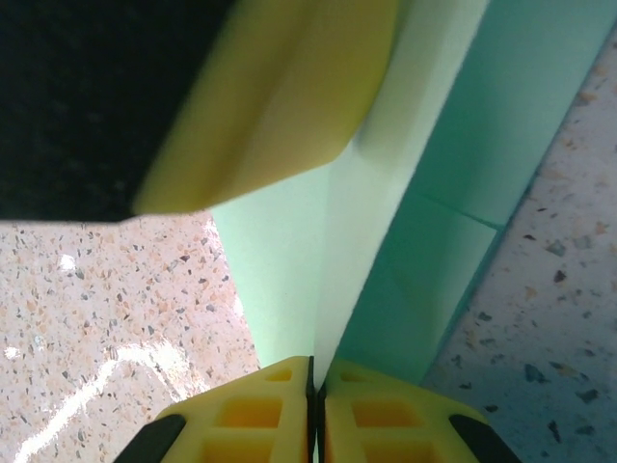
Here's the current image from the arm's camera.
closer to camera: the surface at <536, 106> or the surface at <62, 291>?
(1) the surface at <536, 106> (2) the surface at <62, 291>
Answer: 1
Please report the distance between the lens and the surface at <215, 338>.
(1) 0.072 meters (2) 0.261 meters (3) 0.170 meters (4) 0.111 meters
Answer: 4
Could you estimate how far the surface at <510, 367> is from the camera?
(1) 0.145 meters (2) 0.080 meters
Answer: 2
